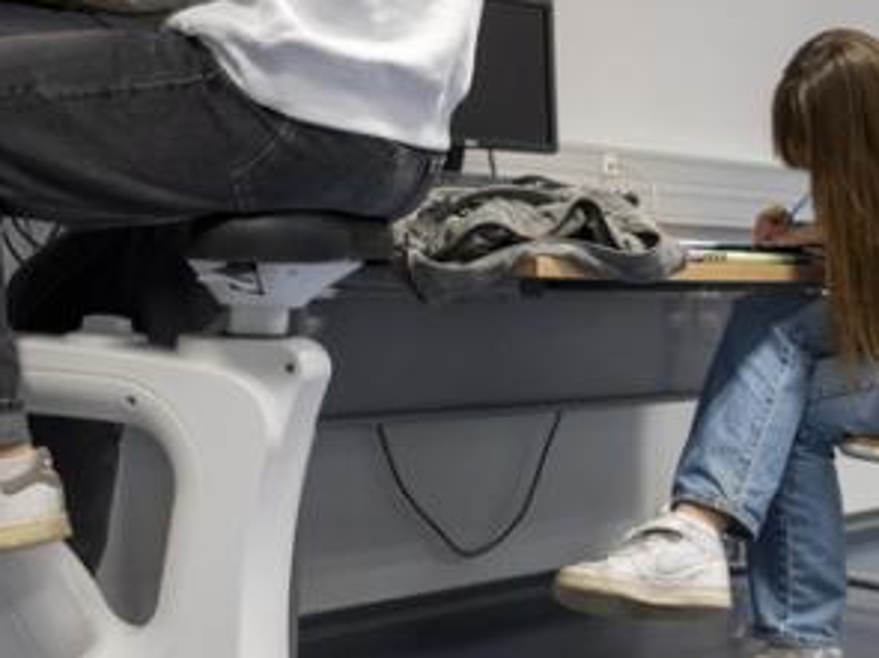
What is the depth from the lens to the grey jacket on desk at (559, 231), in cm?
185.3
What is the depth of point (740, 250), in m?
2.153
